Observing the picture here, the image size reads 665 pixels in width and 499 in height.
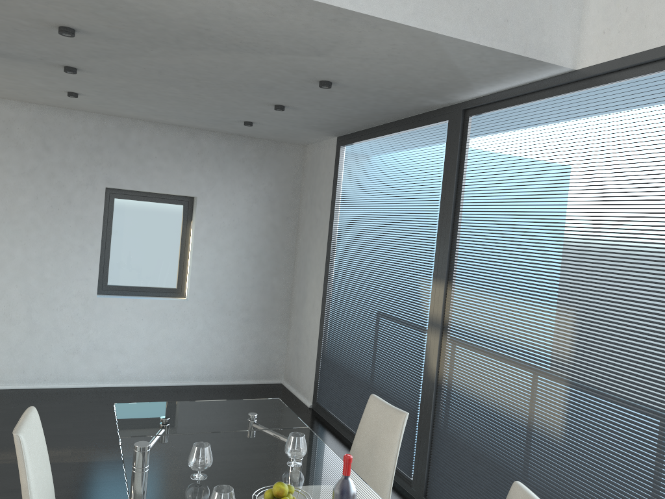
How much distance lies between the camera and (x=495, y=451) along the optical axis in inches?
129

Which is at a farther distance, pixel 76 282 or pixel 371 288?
pixel 76 282

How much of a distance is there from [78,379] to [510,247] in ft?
14.7

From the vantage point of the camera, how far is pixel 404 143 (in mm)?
4435

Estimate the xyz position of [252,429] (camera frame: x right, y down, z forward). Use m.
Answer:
(-0.40, 0.91, 2.91)

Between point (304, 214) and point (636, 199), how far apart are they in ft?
13.5

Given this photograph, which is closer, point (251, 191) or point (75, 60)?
point (75, 60)

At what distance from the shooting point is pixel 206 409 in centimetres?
315

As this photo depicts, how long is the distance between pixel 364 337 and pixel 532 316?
6.49ft

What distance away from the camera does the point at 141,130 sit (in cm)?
579

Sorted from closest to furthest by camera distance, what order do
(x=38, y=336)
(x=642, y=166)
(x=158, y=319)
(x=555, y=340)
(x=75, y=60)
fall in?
(x=642, y=166), (x=555, y=340), (x=75, y=60), (x=38, y=336), (x=158, y=319)

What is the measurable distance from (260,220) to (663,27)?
4.49m

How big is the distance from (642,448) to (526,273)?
1.03m

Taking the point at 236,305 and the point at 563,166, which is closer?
the point at 563,166

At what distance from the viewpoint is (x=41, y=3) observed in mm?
2681

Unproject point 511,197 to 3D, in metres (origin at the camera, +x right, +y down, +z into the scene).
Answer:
(1.03, -0.30, 3.33)

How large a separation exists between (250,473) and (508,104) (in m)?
2.48

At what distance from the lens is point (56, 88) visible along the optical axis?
458 centimetres

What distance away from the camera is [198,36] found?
2952mm

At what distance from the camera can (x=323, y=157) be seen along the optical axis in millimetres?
5967

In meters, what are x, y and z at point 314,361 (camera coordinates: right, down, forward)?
(-0.18, 1.12, 5.77)

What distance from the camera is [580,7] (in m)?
2.90

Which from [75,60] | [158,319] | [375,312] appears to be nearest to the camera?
[75,60]
